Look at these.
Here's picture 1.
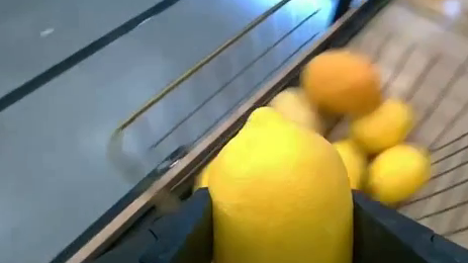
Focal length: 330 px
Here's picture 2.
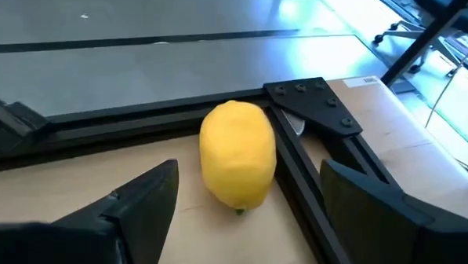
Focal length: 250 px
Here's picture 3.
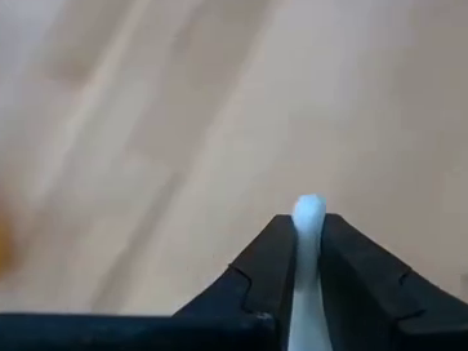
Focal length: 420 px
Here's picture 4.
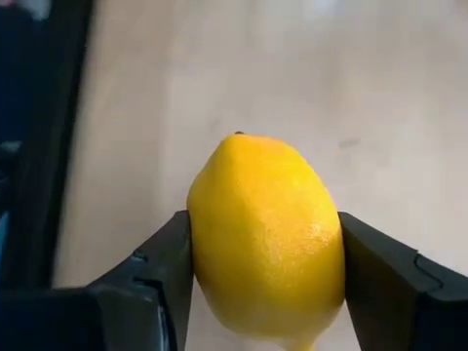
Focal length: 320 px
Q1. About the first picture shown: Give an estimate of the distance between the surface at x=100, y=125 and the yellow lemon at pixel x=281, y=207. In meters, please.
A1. 1.45 m

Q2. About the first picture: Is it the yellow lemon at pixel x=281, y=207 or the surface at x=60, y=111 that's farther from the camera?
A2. The surface at x=60, y=111

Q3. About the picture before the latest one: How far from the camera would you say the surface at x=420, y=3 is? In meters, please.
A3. 0.31 m

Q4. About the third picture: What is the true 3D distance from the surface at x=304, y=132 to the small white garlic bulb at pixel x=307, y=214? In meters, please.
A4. 0.20 m

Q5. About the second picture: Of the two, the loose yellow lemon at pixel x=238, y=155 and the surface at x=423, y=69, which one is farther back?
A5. The surface at x=423, y=69

